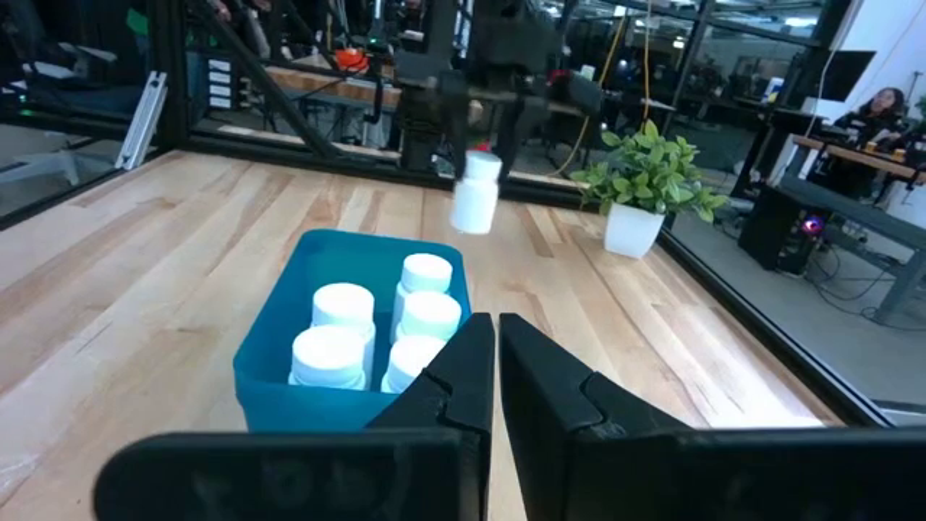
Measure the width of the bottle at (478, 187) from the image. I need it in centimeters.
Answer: 3.9 cm
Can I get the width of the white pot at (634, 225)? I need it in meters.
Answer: 0.062 m
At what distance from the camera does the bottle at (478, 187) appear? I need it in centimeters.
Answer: 42.3 cm
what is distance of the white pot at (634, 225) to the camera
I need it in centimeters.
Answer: 58.5 cm
